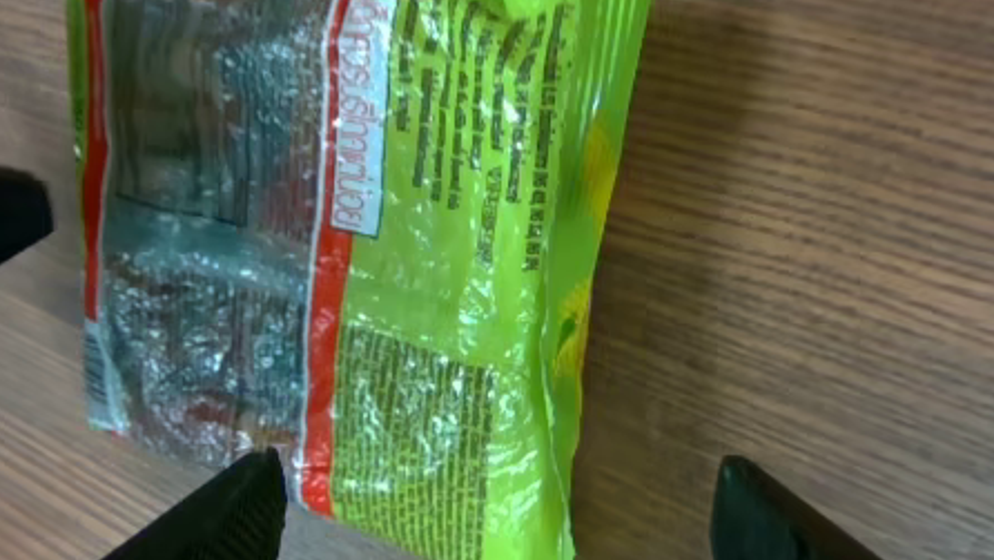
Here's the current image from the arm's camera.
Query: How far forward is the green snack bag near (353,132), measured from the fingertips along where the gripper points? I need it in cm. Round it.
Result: Around 7 centimetres.
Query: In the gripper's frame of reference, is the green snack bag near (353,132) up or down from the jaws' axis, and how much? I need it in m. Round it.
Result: Up by 0.03 metres.
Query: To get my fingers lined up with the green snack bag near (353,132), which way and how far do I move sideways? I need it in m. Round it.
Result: Left by 0.03 metres.
